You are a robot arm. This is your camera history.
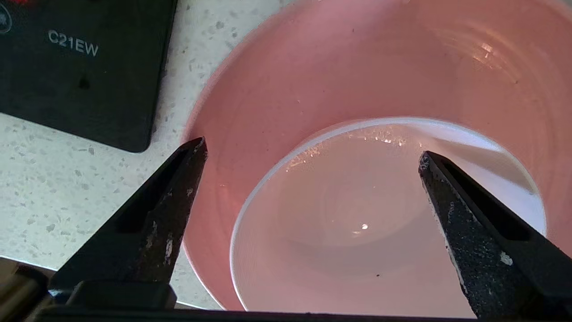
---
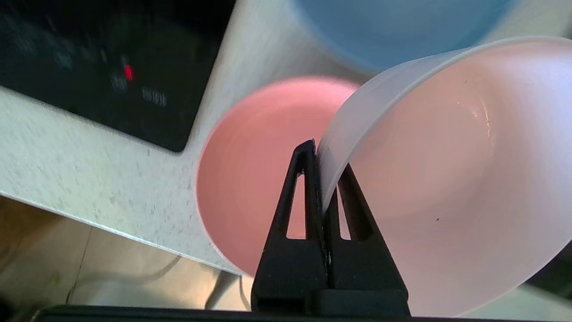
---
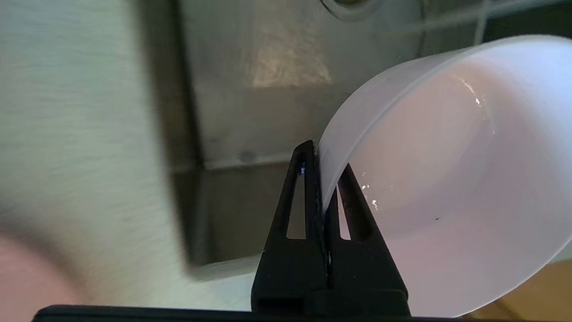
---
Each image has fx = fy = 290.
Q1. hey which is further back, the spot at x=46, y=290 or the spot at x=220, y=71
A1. The spot at x=220, y=71.

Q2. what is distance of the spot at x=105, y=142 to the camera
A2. About 211 millimetres.

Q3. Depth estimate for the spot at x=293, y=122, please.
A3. About 466 millimetres.

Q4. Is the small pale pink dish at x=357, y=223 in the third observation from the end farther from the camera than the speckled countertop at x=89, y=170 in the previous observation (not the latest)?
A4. No.

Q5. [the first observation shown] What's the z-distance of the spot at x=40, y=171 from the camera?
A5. About 171 millimetres.

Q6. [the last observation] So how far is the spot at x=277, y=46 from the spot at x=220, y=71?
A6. About 90 millimetres.

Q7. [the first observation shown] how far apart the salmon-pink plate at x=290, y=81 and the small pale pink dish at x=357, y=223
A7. About 82 millimetres.

